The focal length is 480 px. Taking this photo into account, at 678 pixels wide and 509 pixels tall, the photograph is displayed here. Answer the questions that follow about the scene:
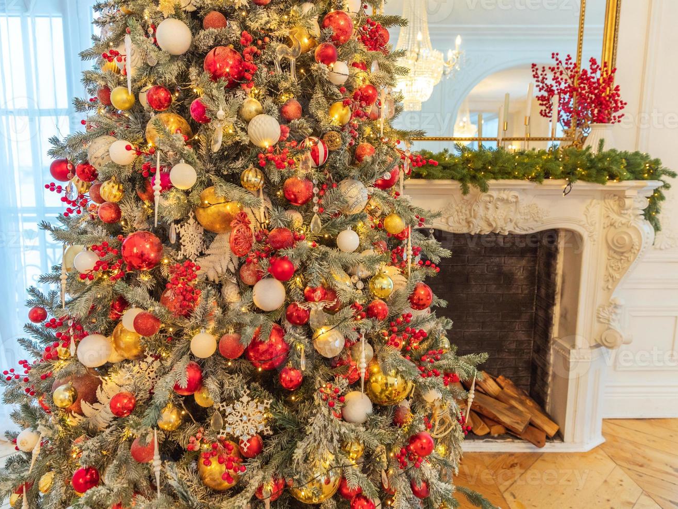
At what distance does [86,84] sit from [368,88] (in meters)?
0.83

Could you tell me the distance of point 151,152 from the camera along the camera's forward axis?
113cm

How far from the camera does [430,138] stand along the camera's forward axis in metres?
2.48

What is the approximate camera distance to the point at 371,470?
1329mm

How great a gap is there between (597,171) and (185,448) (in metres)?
2.09

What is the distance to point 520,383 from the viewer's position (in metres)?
2.88

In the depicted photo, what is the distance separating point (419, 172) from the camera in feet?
7.31

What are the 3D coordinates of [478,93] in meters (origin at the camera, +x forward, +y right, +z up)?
(2.46, 0.71, 0.82)

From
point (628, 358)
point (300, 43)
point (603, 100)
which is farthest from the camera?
point (628, 358)

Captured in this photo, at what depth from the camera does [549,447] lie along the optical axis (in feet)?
8.25

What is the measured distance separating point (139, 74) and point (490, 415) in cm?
231

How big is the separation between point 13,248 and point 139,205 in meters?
1.67

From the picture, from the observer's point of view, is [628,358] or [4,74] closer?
[4,74]

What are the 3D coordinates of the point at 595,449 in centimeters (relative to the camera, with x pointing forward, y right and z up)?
(251, 132, -100)

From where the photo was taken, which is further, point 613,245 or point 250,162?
point 613,245

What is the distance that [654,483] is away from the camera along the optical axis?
221cm

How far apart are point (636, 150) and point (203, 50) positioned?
2.31m

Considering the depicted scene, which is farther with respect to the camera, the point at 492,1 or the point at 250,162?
the point at 492,1

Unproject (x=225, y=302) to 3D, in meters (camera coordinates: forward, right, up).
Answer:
(1.22, -0.29, -0.12)

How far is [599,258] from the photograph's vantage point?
97.2 inches

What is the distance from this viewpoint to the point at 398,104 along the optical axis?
169 cm

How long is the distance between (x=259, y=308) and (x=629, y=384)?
2510mm

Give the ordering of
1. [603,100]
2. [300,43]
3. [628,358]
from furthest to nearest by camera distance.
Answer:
[628,358] → [603,100] → [300,43]
